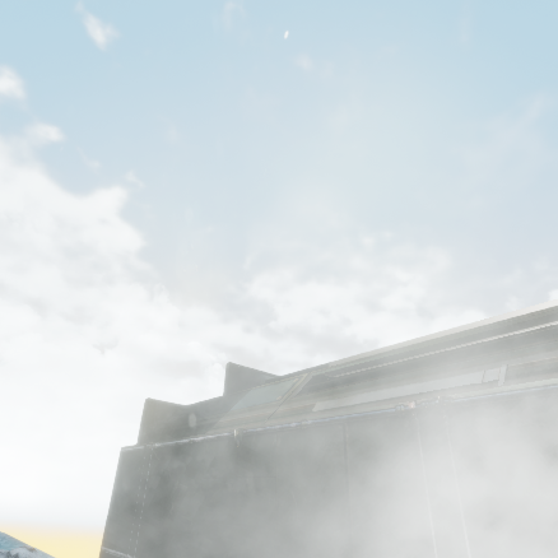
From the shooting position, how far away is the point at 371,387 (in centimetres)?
439

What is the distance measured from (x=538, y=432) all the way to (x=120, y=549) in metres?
6.02

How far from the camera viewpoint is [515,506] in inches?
103

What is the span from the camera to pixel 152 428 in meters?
7.64

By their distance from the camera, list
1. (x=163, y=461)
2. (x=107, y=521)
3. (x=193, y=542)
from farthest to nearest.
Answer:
(x=107, y=521) > (x=163, y=461) > (x=193, y=542)

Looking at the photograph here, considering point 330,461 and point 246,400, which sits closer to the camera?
point 330,461

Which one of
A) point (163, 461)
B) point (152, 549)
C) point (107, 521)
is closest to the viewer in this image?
point (152, 549)

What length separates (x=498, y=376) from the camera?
3.35 meters

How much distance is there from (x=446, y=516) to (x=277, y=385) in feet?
11.7

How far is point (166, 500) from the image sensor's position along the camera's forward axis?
554cm

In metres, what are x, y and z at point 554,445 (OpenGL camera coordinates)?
(1.58, -0.96, -2.56)

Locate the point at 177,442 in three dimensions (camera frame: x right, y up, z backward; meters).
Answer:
(-1.47, -2.33, -5.81)

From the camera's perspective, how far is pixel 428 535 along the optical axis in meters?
2.92

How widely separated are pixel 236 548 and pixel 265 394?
7.14 feet

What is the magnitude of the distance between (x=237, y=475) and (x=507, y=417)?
2.94 meters

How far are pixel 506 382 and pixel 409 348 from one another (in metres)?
1.60

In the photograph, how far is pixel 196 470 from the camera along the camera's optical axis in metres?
5.22

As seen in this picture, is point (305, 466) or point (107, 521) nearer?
point (305, 466)

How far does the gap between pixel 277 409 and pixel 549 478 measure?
324 cm

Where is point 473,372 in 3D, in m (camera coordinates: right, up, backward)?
(1.58, -0.78, -3.58)

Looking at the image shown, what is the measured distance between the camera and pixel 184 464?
18.0ft

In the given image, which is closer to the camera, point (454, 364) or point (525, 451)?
point (525, 451)

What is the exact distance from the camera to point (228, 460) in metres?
4.80
